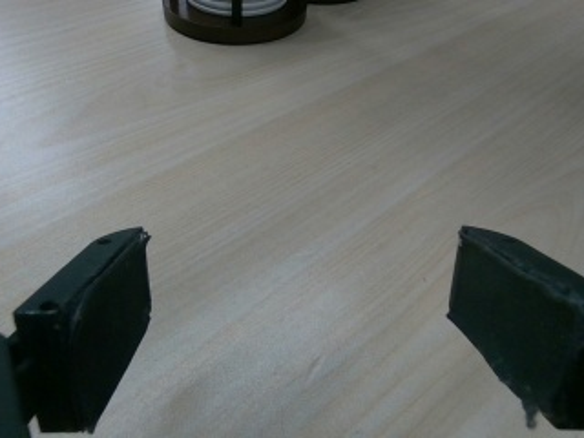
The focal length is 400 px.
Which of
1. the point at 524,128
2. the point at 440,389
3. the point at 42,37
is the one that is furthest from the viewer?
the point at 42,37

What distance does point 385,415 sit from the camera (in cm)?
11.4

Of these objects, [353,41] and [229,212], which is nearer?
[229,212]

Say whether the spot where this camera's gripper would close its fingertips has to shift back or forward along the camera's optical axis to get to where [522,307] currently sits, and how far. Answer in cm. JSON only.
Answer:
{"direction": "back", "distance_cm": 3.8}

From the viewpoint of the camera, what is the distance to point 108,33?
26.1 cm

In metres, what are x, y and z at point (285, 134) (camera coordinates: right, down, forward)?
(-0.004, -0.043, 0.201)

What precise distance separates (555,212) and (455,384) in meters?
0.103

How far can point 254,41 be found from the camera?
0.261 metres

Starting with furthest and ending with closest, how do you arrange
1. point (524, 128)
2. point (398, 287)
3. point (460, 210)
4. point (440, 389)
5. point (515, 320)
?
point (524, 128)
point (460, 210)
point (398, 287)
point (440, 389)
point (515, 320)

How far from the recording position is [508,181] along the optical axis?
19.1 cm

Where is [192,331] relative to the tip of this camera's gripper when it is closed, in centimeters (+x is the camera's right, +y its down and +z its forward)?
(-3.6, 3.0, 1.2)

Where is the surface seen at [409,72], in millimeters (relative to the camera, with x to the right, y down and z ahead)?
(75, -94, 256)

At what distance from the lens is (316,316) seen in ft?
0.438

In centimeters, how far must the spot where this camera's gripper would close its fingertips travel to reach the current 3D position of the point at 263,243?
4.2

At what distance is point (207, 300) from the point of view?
0.133 meters

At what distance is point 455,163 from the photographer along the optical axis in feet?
0.646

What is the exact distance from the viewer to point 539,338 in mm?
71

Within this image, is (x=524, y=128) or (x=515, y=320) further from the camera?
(x=524, y=128)

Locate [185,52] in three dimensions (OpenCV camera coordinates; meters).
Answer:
(-0.069, -0.108, 0.250)

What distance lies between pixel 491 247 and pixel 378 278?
6.5 centimetres

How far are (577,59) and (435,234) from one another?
225 mm

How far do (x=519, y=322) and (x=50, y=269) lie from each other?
14.2 centimetres

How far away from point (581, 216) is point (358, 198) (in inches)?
3.87

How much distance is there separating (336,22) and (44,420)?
30.5cm

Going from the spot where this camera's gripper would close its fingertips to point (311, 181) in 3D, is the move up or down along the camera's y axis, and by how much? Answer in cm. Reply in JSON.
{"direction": "up", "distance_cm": 2.3}

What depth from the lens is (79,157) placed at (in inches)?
6.93

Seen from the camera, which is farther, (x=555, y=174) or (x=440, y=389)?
(x=555, y=174)
